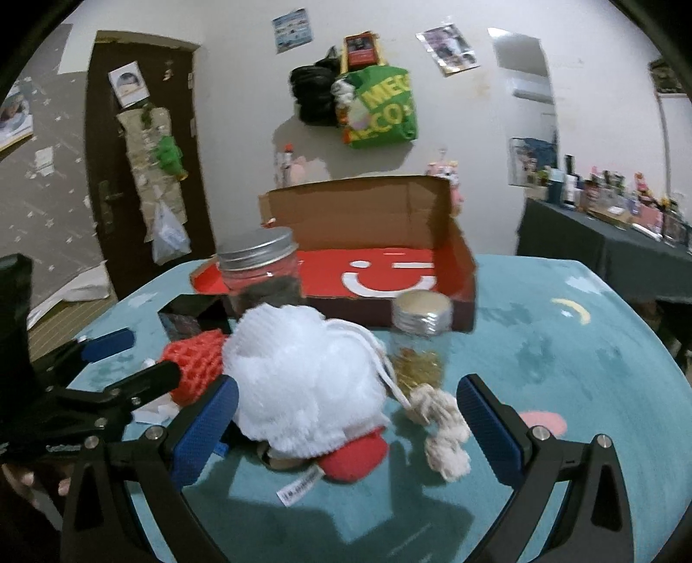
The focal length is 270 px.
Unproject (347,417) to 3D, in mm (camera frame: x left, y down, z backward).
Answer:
(-1, 56, -118)

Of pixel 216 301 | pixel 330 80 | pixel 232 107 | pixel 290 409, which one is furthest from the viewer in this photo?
pixel 232 107

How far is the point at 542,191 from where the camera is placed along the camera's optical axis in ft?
2.928

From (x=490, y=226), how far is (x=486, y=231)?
3.2 centimetres

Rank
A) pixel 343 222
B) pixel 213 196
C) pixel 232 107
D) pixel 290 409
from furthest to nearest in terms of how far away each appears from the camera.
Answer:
1. pixel 213 196
2. pixel 232 107
3. pixel 343 222
4. pixel 290 409

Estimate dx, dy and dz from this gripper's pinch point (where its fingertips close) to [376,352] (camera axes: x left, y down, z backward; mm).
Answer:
(-15, -8, -13)

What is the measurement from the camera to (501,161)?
3.167 ft

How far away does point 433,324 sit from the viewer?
0.522 feet

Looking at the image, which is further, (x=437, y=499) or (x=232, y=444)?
(x=232, y=444)

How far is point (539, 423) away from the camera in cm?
14.4

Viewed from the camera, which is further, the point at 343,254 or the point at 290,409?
the point at 343,254

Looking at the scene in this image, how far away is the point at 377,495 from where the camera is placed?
0.415 ft

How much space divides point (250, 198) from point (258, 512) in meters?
1.547

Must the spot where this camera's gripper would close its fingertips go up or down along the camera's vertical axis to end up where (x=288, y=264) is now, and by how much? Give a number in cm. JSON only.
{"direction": "up", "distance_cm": 6.0}

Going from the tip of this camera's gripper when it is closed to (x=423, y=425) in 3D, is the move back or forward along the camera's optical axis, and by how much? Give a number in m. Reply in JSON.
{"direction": "forward", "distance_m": 0.038}

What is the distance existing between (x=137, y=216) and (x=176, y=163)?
1.157 ft

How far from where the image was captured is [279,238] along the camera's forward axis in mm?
161

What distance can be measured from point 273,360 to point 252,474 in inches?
3.78

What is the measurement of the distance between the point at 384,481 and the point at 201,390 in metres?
0.140

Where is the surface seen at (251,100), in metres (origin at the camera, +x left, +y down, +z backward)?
(0.526, -1.106, -1.087)

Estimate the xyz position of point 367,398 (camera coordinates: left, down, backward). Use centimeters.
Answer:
(-1.0, 4.7, -12.2)

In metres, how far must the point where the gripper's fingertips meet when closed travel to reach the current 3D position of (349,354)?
0.010

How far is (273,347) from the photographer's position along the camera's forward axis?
0.122m

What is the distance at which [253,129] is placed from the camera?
1176 millimetres

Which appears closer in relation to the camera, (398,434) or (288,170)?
(398,434)

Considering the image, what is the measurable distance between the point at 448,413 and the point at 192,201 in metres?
1.695

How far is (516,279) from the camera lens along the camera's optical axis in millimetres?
351
